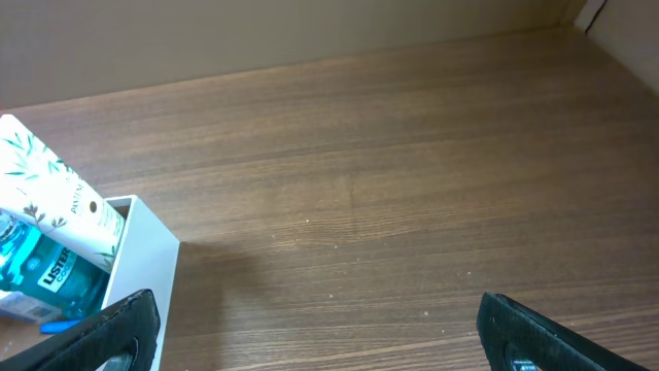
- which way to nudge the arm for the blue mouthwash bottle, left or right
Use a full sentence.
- To line up with the blue mouthwash bottle, the gripper must shift left.
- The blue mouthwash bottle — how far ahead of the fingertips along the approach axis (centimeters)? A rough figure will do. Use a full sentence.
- The fingertips would draw even with the blue mouthwash bottle after a forward move of 16 cm.
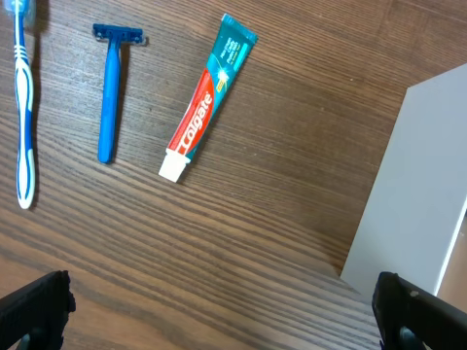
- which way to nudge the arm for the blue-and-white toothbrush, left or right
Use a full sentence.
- To line up with the blue-and-white toothbrush, the gripper must shift left.
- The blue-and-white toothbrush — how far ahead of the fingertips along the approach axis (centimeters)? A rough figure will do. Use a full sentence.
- The fingertips would draw even with the blue-and-white toothbrush after a forward move of 19 cm.
